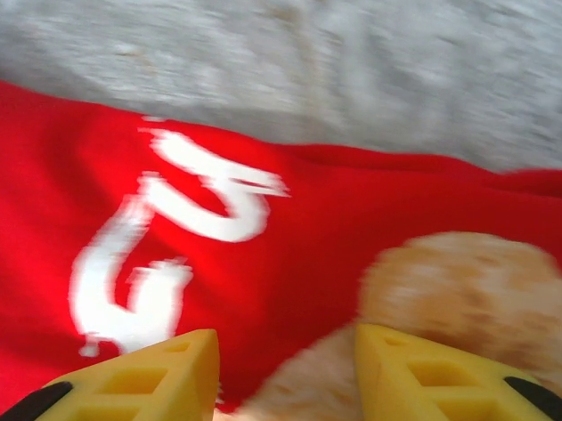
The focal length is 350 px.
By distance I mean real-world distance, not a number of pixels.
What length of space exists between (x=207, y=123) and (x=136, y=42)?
48 millimetres

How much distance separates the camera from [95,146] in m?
0.124

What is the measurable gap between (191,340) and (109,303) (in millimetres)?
45

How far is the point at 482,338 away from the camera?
0.258 ft

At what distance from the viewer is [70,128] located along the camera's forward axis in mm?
127

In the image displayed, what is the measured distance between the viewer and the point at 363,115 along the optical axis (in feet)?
0.335

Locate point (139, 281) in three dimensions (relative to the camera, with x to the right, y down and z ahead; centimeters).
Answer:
(-4.5, 2.3, 11.0)

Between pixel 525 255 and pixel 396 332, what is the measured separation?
0.035 metres

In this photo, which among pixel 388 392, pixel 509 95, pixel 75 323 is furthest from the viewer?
pixel 75 323

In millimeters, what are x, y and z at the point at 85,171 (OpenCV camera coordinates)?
(-69, -14, 122)

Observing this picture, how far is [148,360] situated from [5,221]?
85 mm

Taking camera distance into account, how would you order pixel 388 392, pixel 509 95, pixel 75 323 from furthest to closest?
pixel 75 323
pixel 509 95
pixel 388 392

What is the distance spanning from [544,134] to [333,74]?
2.28 inches

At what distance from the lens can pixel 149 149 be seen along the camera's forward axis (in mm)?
118

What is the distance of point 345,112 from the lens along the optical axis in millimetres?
104

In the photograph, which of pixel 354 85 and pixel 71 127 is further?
pixel 71 127

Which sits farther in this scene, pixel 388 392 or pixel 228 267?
pixel 228 267

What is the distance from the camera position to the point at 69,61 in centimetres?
15.1

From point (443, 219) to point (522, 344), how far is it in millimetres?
32

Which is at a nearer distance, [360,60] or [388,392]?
[388,392]

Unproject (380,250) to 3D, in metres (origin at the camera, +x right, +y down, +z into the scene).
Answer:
(0.026, 0.011, 0.091)

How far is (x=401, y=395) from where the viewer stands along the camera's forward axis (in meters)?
0.060

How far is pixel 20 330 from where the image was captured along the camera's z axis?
0.113 meters
